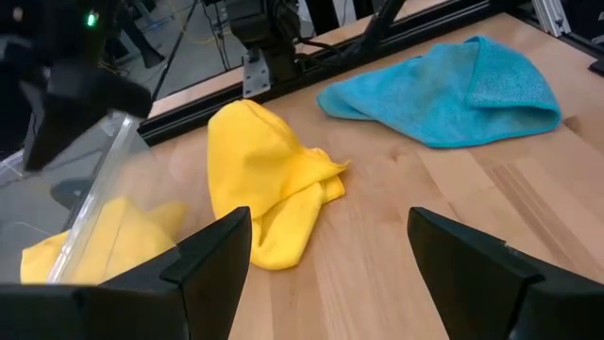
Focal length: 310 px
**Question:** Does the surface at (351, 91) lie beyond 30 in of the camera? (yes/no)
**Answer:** no

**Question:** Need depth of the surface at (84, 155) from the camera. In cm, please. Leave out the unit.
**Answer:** 34.9

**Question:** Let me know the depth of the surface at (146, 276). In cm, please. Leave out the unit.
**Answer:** 6.1

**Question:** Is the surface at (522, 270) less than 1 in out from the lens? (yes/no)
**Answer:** no

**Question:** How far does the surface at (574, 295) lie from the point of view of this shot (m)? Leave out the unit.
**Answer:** 0.049

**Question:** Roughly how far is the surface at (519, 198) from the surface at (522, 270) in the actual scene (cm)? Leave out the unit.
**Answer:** 26.1

